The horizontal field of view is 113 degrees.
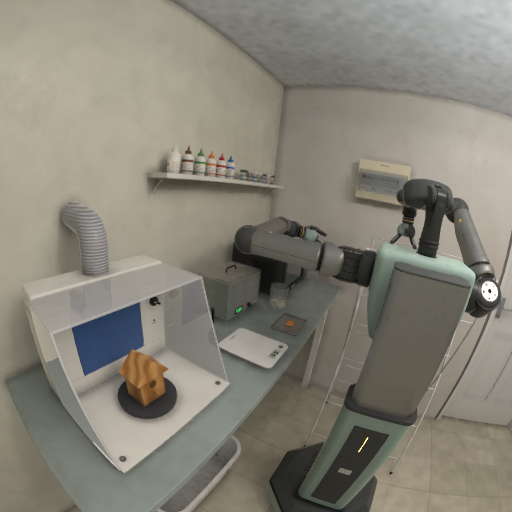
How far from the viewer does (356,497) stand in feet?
2.509

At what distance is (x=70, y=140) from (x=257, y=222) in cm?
127.3

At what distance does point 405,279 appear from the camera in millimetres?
515

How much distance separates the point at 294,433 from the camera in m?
1.433

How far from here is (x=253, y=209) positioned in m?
1.630

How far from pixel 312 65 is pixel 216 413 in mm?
1685

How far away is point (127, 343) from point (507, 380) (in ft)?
8.142

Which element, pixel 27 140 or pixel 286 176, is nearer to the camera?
pixel 27 140

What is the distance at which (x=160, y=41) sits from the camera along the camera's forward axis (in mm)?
702

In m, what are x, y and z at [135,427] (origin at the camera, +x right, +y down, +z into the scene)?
(-0.297, 0.422, 0.496)

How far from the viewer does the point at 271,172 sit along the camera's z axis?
68.14 inches

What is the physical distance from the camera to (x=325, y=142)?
155.3 cm

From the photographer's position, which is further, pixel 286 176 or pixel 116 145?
pixel 286 176

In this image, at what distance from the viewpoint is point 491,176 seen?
106.1 centimetres

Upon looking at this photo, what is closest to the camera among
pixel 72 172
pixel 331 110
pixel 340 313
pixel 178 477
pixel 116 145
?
pixel 178 477

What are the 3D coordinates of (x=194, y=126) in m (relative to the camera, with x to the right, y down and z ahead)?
(-0.266, -0.561, 1.011)

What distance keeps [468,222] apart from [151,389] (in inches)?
43.44

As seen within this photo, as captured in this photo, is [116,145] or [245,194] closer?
[116,145]

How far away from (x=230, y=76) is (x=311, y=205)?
961mm

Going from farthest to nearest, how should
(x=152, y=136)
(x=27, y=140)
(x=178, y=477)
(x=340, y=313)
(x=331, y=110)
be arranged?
(x=340, y=313)
(x=331, y=110)
(x=152, y=136)
(x=27, y=140)
(x=178, y=477)

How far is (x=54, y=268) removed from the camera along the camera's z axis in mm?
628

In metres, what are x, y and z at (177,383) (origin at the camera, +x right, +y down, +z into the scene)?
(-0.233, 0.378, 0.685)

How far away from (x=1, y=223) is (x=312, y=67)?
1623 millimetres
